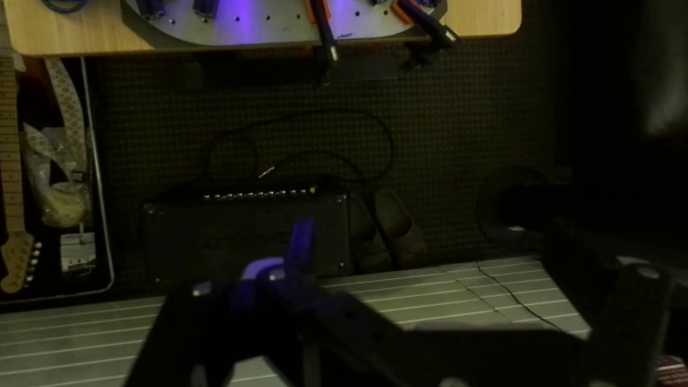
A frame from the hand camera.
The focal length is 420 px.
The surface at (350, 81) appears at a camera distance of 140.1 centimeters.
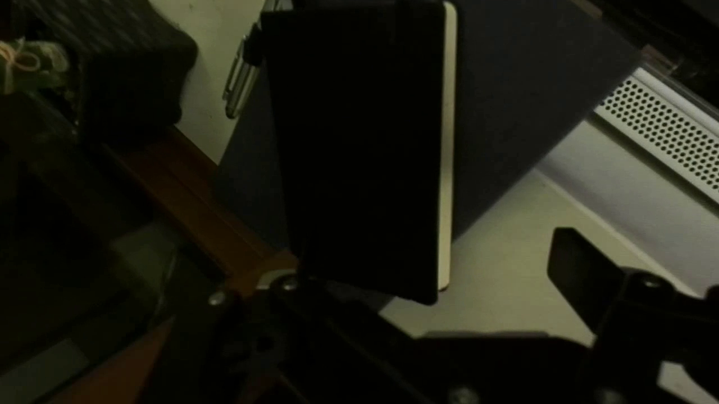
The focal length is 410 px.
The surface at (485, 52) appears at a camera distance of 17.1 centimeters.
